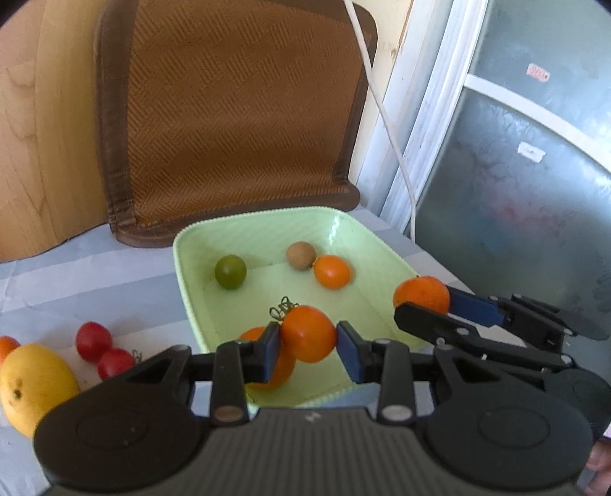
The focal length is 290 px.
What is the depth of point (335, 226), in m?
0.287
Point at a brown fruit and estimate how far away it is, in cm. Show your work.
Location: (301, 256)
Opposite edges: (293, 268), (308, 242)
Size in the image = √((308 − 293)² + (268 − 242)²) = 30 px
Real size ≈ 2.8 cm
Distance = focal length × real size ÷ size in the image = 290 × 2.8 ÷ 30 = 27.1 cm
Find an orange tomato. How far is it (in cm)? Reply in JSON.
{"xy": [307, 336], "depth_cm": 13.3}
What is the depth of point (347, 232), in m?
0.281
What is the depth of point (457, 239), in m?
0.424
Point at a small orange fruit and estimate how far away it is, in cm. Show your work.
Location: (331, 272)
Opposite edges: (313, 272), (353, 272)
Size in the image = 353 − 313 = 40 px
Real size ≈ 3.6 cm
Distance = focal length × real size ÷ size in the image = 290 × 3.6 ÷ 40 = 26.1 cm
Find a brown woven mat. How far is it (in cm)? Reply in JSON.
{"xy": [237, 115], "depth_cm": 30.7}
